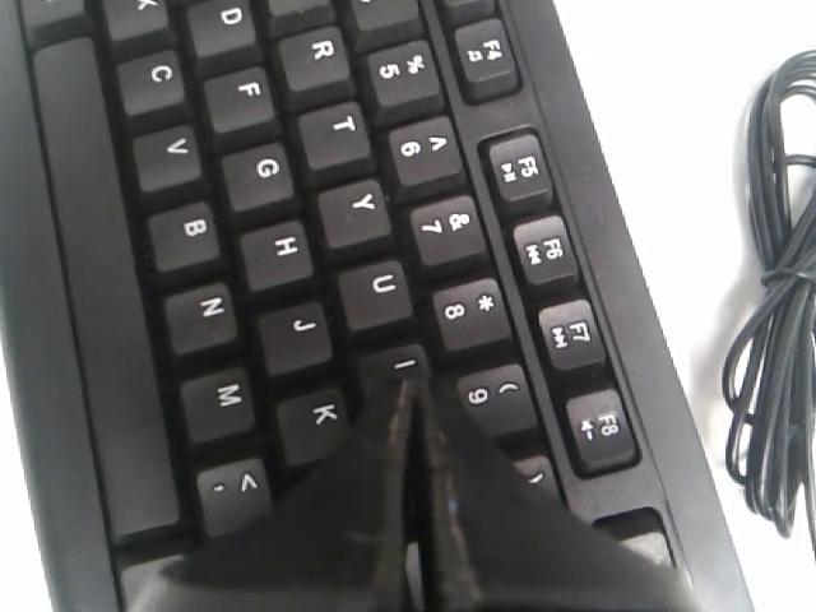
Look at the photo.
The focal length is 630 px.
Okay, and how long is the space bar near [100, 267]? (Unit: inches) ~4.4 inches
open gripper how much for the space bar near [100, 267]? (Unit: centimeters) ~1.5 centimeters
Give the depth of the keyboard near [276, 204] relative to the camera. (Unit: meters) ~0.140 meters
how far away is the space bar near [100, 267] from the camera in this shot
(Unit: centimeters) ~14.0 centimeters
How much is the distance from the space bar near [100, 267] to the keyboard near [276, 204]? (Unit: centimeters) ~4.1 centimeters
